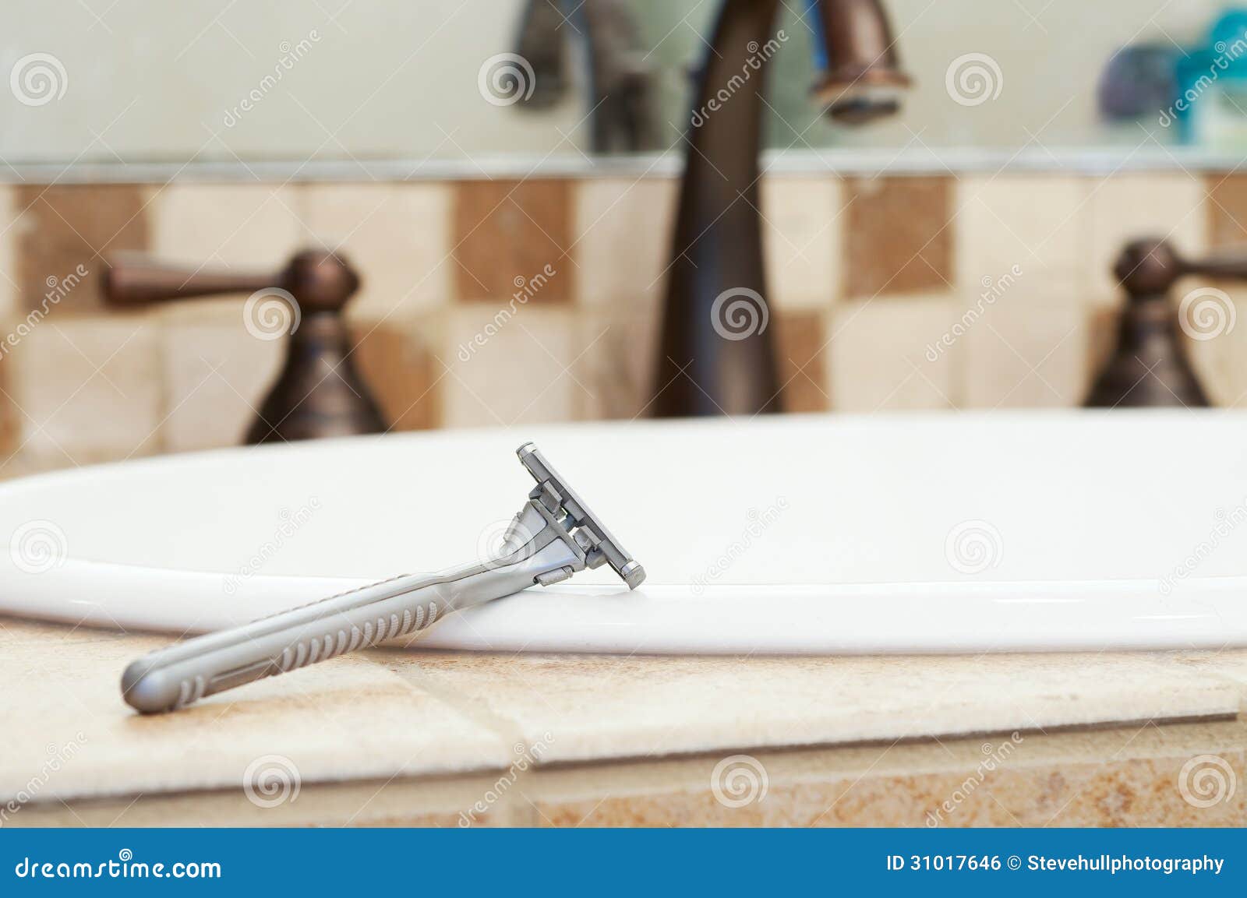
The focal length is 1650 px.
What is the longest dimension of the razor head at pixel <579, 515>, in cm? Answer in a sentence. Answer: End to end, the razor head at pixel <579, 515> spans about 4.2 centimeters.
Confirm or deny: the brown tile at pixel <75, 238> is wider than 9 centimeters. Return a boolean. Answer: false
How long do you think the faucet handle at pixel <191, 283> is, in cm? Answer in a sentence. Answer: A ruler laid along the faucet handle at pixel <191, 283> would read about 9.4 centimeters.
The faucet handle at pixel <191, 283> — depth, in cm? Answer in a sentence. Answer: The faucet handle at pixel <191, 283> has a depth from the camera of 59.8 centimeters.
